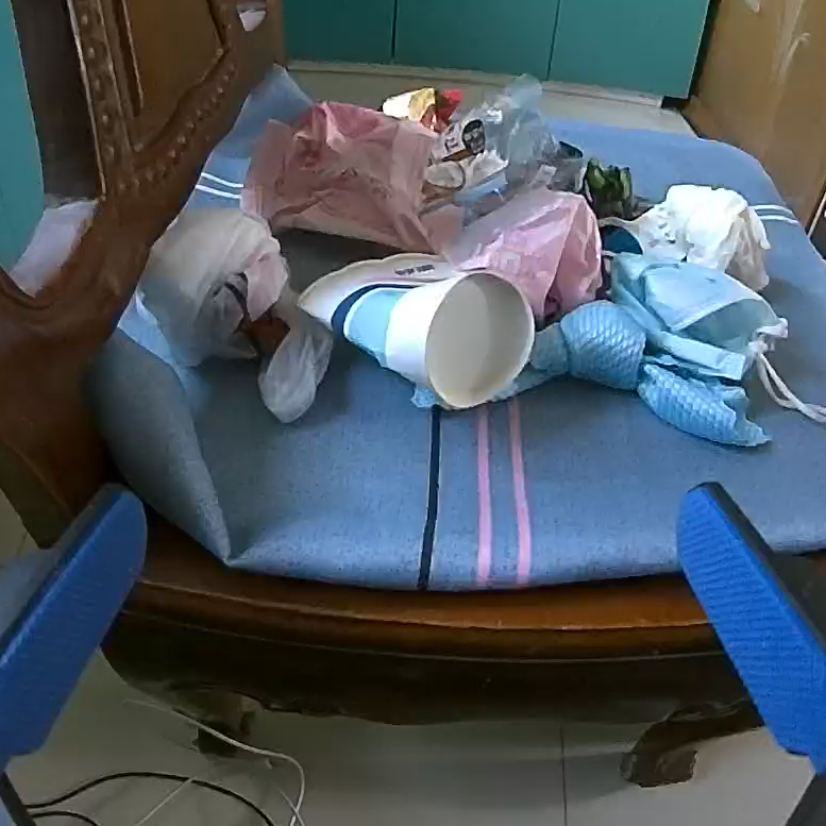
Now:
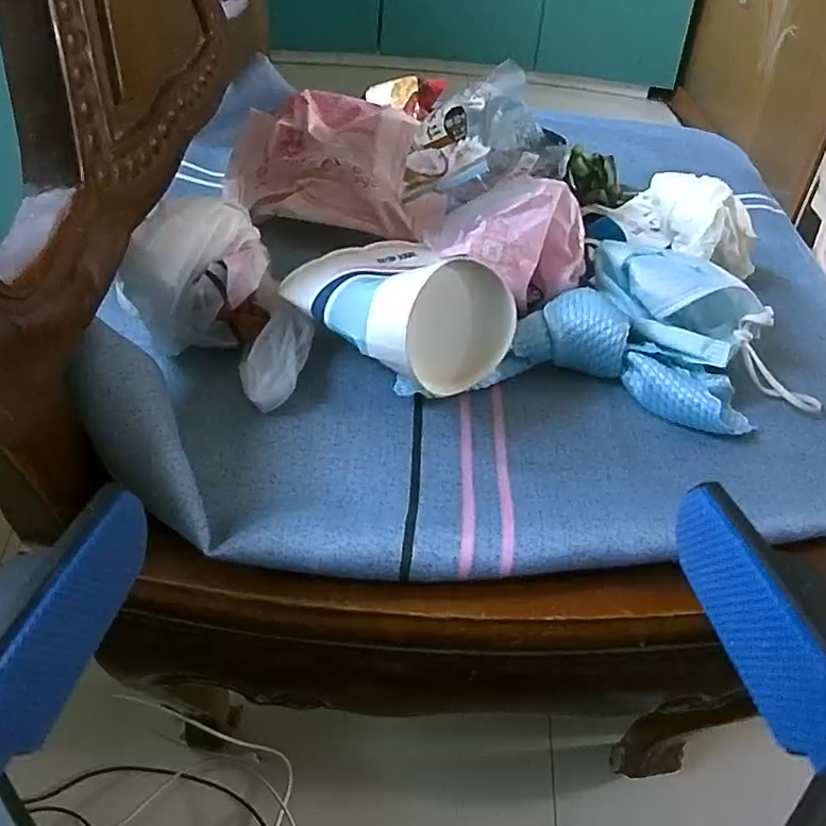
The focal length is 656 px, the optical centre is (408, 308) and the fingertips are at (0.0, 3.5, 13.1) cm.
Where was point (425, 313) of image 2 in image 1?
[445, 325]
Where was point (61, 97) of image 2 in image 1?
[82, 108]
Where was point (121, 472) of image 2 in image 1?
[138, 478]
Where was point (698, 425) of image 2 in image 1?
[713, 436]
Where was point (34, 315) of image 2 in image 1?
[54, 324]
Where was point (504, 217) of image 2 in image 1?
[521, 230]
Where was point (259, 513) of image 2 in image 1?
[278, 522]
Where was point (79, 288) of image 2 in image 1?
[99, 298]
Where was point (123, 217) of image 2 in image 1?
[143, 228]
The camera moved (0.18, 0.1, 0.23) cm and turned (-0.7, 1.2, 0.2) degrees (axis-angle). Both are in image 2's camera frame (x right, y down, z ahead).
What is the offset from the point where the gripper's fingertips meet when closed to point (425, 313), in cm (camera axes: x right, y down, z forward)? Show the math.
Same point in image 1: (445, 325)
Lens distortion: small
Corrected for the turn = (445, 325) rotated by (0.7, -1.2, -0.2) degrees = (431, 317)
Parallax in x = 431 - 425 = 6 px, too small to triangulate
Estimated depth ≈ 23.4 cm
Right of the camera = (x - centre x) · depth / focal length = (425 - 408) · 23.4 / 656 = 0.6 cm
Down from the camera = (y - centre y) · depth / focal length = (313 - 308) · 23.4 / 656 = 0.2 cm
Offset = (right, down, depth) - fingertips = (0.6, 0.2, 23.4) - (0.0, 3.5, 13.1) = (0.6, -3.3, 10.3) cm
Would the fingertips close on that exact spot? no
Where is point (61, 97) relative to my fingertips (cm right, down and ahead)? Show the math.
Same point in image 1: (82, 108)
Lens distortion: too large to triangulate
Estimated depth ≈ 21.0 cm
Right of the camera ≈ -12.9 cm
Down from the camera ≈ -7.9 cm
Offset = (right, down, depth) - fingertips = (-12.9, -7.9, 21.0) - (0.0, 3.5, 13.1) = (-12.9, -11.4, 7.9) cm
Would the fingertips close on that exact spot? no
